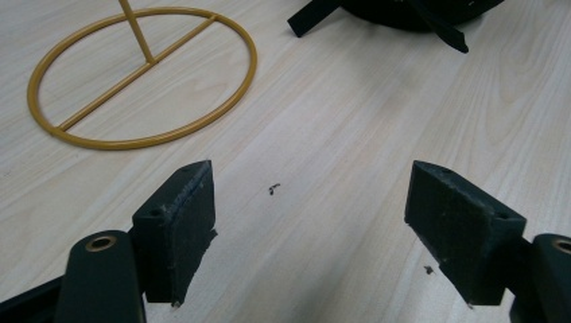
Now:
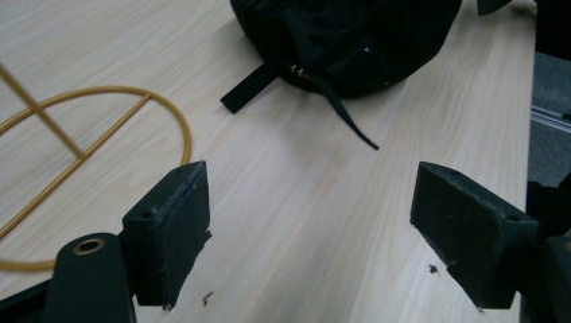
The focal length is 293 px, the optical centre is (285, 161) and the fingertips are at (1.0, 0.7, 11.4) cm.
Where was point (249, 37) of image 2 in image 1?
out of view
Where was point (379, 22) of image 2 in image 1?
out of view
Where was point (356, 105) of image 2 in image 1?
[427, 38]
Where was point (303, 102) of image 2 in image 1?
[371, 32]
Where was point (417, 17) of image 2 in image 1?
out of view
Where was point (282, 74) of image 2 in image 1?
[345, 5]
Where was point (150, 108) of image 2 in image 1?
[215, 28]
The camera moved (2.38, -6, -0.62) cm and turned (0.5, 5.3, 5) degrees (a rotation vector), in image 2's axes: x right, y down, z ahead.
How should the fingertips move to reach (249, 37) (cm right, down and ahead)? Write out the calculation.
Match in image 1: out of view, so can't triangulate
Depth ≈ 27.0 cm
Right of the camera ≈ -3.3 cm
Down from the camera ≈ -11.6 cm
Offset = (right, down, depth) - fingertips = (-3.3, -11.6, 27.0) - (1.0, 0.7, 11.4) = (-4.3, -12.3, 15.6) cm
Between the fingers? no
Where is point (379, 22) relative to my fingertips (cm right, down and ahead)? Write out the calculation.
Match in image 1: out of view, so can't triangulate
Depth ≈ 19.6 cm
Right of the camera = (x - centre x) × depth / focal length = (379 - 285) × 19.6 / 293 = 6.3 cm
Down from the camera = (y - centre y) × depth / focal length = (22 - 161) × 19.6 / 293 = -9.3 cm
Offset = (right, down, depth) - fingertips = (6.3, -9.3, 19.6) - (1.0, 0.7, 11.4) = (5.3, -10.0, 8.2) cm
Between the fingers? no
